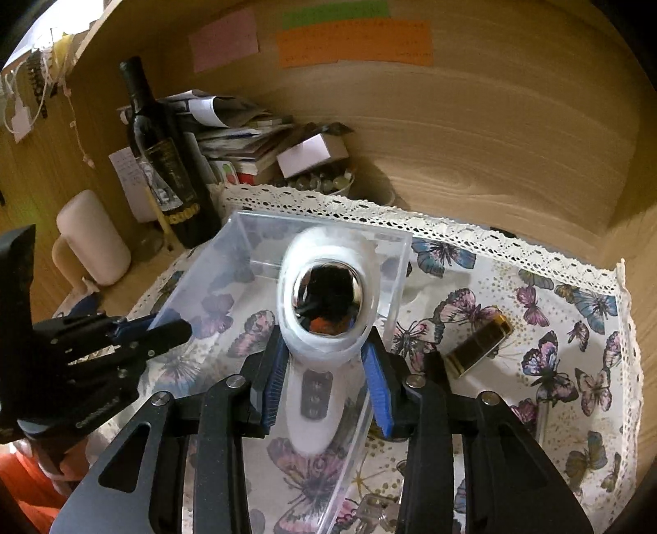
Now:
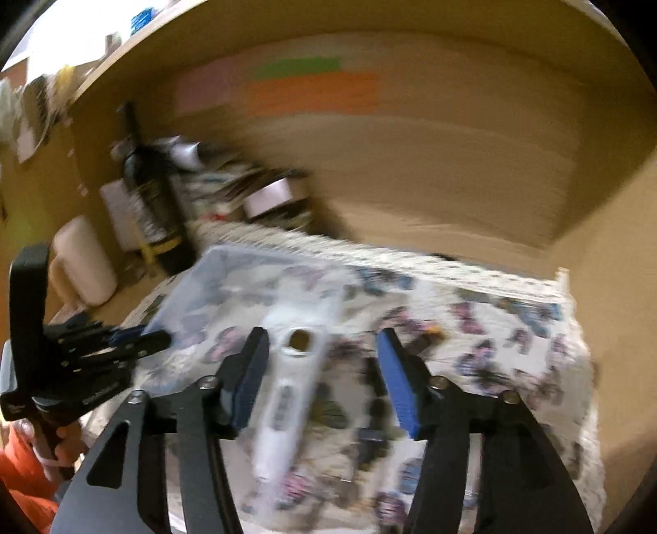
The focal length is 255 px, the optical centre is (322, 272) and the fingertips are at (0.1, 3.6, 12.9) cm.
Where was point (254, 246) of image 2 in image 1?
[288, 212]
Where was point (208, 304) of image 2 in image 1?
[234, 282]
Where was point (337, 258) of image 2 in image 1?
[387, 228]
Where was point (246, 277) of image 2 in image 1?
[278, 248]
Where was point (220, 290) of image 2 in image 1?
[249, 264]
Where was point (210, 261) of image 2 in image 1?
[235, 230]
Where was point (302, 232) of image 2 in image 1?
[343, 197]
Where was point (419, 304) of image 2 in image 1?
[483, 287]
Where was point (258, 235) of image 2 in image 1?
[292, 199]
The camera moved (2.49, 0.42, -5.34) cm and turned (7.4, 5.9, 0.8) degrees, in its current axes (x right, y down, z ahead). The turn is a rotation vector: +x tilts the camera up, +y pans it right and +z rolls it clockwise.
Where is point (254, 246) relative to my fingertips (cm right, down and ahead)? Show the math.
Same point in image 1: (288, 212)
Lens distortion: small
With the camera's turn undone = (288, 212) rotated by (-7.4, -5.9, -0.8) degrees = (261, 246)
Parallax in x = 261 - 254 = 7 px, too small to triangulate
Depth by eye ≈ 36.3 cm
Right of the camera ≈ -9.9 cm
Down from the camera ≈ -3.9 cm
From the fingertips = (right, down, depth) - fingertips = (-9.9, -3.9, 36.3) - (0.1, 3.6, 12.9) = (-10.0, -7.5, 23.4) cm
Is that point where the fingertips would close? no
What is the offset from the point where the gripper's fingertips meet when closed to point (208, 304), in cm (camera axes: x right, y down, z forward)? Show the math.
Same point in image 1: (234, 282)
Lens distortion: too large to triangulate
Depth by eye ≈ 30.7 cm
Right of the camera ≈ -14.8 cm
Down from the camera ≈ 4.2 cm
From the fingertips = (right, down, depth) - fingertips = (-14.8, 4.2, 30.7) - (0.1, 3.6, 12.9) = (-14.9, 0.6, 17.8) cm
Is that point where the fingertips would close? no
